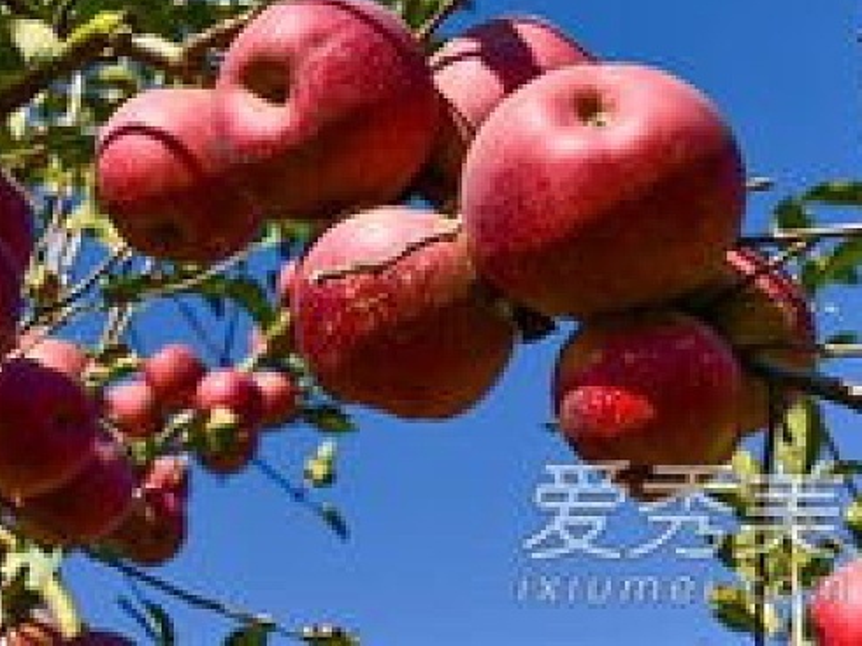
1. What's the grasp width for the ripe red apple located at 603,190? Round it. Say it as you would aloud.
Nine centimetres.
